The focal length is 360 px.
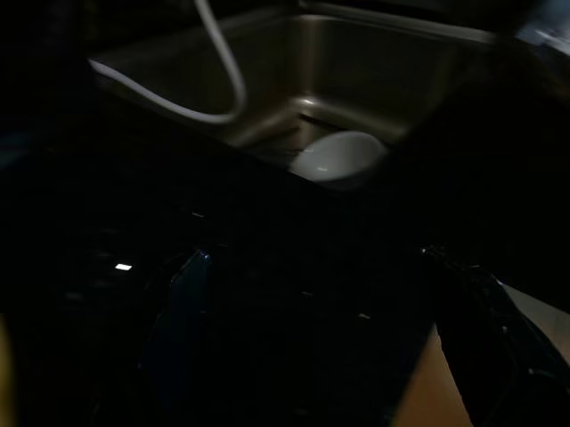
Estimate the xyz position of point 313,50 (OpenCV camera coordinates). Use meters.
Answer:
(0.046, -0.306, 0.693)

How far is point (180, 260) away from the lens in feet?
0.304

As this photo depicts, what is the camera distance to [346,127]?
71.4cm

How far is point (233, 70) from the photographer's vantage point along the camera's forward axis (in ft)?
1.317

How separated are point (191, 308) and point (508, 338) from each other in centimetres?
7.3

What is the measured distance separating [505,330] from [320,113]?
0.702 meters

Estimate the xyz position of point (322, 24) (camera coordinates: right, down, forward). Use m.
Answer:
(0.063, -0.346, 0.674)

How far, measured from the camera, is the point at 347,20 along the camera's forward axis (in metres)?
0.664

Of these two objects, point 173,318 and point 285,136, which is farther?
point 285,136

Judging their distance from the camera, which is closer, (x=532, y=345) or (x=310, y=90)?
(x=532, y=345)

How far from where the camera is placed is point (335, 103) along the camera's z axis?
0.732m

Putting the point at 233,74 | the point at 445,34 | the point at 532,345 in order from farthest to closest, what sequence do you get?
1. the point at 445,34
2. the point at 233,74
3. the point at 532,345

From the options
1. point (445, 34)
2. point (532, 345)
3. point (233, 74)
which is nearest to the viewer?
point (532, 345)

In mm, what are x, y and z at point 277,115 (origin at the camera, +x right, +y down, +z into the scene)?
(-23, -188, 717)

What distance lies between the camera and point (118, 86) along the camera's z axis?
45.3 cm

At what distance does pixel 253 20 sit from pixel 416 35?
11.05 inches

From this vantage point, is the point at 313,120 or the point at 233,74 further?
the point at 313,120

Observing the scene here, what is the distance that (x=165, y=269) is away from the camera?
0.287 ft

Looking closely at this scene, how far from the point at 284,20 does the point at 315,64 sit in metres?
0.103

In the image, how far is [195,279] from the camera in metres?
0.098

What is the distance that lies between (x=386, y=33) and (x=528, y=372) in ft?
2.249

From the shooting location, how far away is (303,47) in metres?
0.686

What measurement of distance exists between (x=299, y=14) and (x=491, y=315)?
70.7cm
